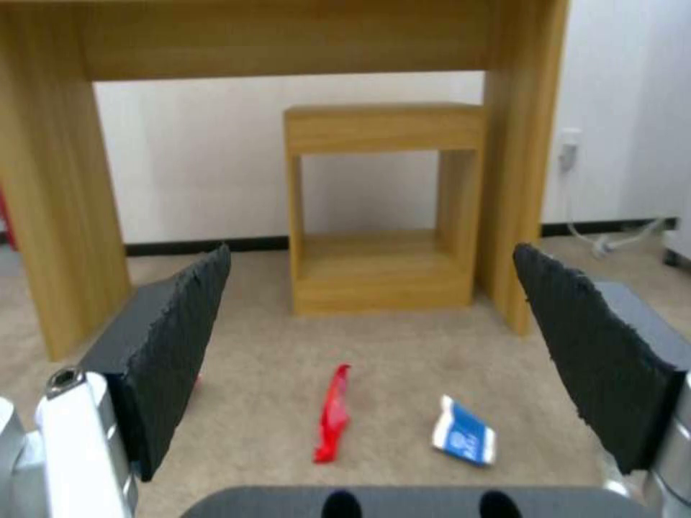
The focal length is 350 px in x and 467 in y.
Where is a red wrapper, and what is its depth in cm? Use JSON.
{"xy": [331, 414], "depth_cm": 73.2}
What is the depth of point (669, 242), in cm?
132.0
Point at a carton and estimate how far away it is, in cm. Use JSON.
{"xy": [463, 439], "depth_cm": 66.9}
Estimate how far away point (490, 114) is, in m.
1.100
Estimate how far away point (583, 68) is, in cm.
141.4
